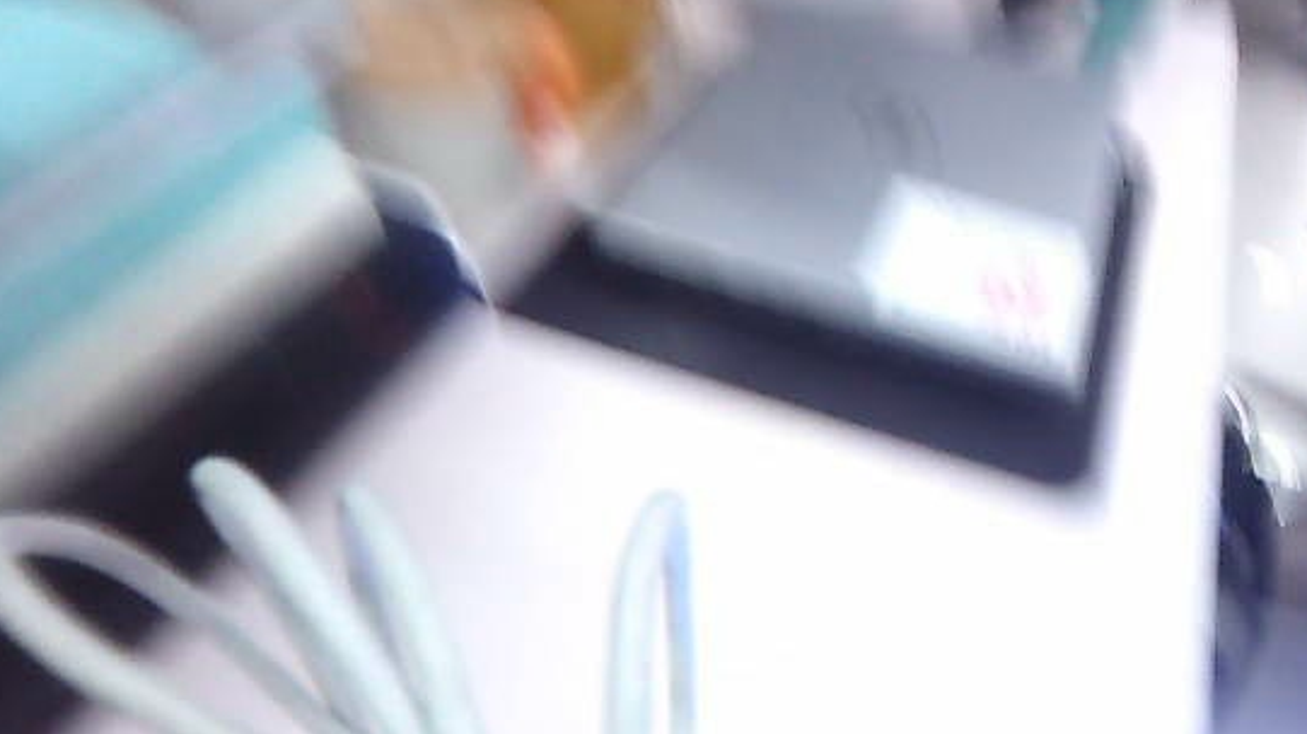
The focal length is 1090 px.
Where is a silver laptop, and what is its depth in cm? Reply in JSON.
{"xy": [870, 182], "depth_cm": 53.6}
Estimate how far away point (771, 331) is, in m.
0.476
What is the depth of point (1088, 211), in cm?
54.5
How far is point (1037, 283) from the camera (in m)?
0.496
